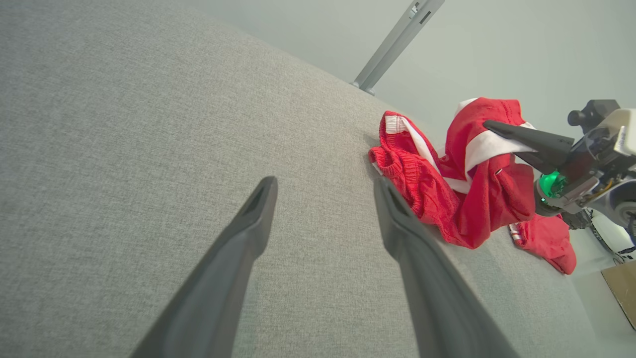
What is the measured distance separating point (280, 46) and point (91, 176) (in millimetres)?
614

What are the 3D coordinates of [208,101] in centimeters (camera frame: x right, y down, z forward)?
(-11.3, -7.1, 24.5)

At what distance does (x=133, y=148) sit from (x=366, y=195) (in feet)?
0.749

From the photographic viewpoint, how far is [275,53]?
37.5 centimetres

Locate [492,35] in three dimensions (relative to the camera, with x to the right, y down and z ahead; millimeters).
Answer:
(485, -381, 663)

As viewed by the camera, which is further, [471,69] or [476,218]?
[471,69]

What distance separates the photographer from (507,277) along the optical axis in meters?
0.348

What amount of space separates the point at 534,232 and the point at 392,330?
14.97 inches

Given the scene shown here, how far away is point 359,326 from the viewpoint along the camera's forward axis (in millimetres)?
204

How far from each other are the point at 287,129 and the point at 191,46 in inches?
6.00

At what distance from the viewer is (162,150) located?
19.5 cm

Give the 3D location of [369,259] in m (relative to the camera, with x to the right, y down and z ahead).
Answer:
(0.050, 0.089, 0.240)

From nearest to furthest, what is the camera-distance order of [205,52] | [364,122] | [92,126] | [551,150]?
1. [92,126]
2. [551,150]
3. [205,52]
4. [364,122]

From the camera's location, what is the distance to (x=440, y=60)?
720 mm

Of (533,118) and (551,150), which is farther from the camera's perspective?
(533,118)

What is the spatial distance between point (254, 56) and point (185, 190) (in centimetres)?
23.0

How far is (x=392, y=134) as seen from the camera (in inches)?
12.17

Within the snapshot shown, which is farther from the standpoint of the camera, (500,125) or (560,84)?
(560,84)

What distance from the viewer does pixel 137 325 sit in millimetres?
137

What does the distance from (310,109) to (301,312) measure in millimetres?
236

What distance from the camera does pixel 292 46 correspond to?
66.7cm

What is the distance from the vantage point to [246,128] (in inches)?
9.83

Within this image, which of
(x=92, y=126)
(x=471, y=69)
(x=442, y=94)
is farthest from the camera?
(x=442, y=94)
